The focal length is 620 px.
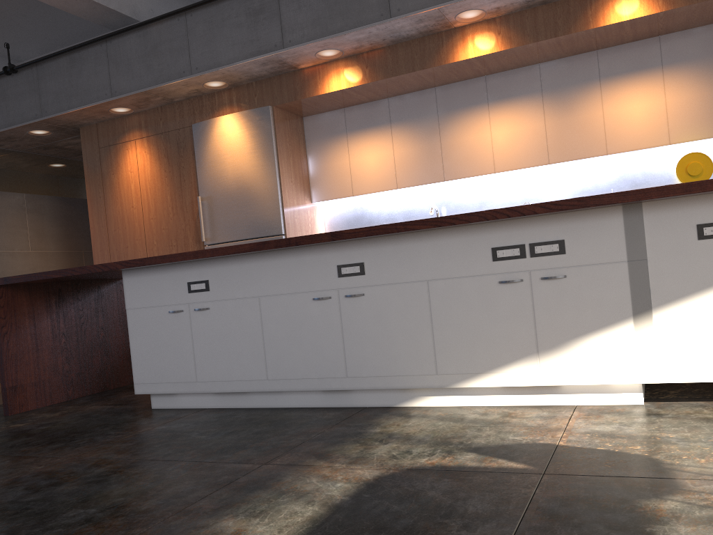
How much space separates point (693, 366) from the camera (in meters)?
2.67

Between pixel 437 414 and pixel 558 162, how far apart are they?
320 cm

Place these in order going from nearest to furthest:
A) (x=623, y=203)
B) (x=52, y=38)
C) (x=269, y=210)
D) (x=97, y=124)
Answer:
(x=623, y=203) → (x=269, y=210) → (x=97, y=124) → (x=52, y=38)

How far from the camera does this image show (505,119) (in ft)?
18.3

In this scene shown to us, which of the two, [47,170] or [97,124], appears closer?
[97,124]

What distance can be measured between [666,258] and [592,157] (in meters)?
2.83

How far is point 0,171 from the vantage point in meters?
7.42

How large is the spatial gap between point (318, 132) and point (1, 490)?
463 centimetres

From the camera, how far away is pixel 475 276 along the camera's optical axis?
3.04 metres

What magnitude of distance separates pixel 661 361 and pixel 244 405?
7.59 ft

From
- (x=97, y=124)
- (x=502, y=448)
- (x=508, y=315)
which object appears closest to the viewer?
(x=502, y=448)

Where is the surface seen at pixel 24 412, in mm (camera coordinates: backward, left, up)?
(-4363, 2538, -932)

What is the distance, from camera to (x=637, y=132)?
203 inches

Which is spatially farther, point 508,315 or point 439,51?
point 439,51

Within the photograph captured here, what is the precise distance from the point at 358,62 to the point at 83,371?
138 inches

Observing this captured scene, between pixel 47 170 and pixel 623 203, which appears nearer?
pixel 623 203

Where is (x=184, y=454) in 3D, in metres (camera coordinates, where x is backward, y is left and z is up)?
(-2.75, 0.89, -0.78)

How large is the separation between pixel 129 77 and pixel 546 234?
479 centimetres

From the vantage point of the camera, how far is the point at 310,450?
8.57ft

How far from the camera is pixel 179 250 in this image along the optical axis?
646 cm

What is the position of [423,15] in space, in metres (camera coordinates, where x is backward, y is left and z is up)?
(-4.86, -0.32, 2.09)

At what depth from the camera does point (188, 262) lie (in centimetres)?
375

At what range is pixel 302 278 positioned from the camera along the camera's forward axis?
343 centimetres
